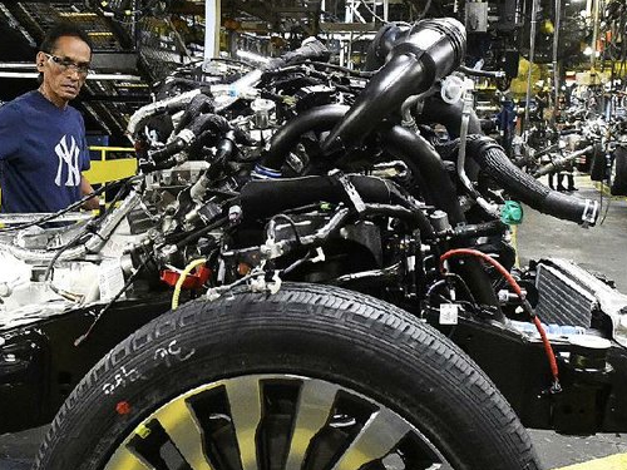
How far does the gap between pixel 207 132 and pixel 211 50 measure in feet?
19.4

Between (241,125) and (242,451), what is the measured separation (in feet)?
3.52

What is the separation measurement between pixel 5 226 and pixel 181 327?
6.67 feet

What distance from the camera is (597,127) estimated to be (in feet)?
49.0

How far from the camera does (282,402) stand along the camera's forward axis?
1.65 metres

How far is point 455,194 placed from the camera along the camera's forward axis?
2.22 metres

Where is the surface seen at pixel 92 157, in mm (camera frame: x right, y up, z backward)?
(-2391, 839, -8456)

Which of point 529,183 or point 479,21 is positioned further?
point 479,21

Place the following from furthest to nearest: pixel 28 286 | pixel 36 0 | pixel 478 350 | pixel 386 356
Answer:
pixel 36 0 → pixel 28 286 → pixel 478 350 → pixel 386 356

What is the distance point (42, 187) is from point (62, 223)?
673 millimetres

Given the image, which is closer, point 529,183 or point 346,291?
point 346,291

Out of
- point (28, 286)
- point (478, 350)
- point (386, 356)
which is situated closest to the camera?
point (386, 356)

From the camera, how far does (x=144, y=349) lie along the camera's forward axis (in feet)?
5.12

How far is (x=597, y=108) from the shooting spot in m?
20.4

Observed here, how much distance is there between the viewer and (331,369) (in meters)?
1.50

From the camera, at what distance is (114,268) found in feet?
7.61

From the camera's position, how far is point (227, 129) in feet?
7.09

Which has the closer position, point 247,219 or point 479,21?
point 247,219

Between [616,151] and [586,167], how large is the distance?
3580 millimetres

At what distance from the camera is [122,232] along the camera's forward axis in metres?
2.65

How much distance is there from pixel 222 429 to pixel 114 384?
10.3 inches

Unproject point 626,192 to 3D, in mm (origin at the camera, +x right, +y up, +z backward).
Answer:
(6093, 827, -15429)

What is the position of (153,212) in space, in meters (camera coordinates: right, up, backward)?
(-0.52, 0.07, -2.53)
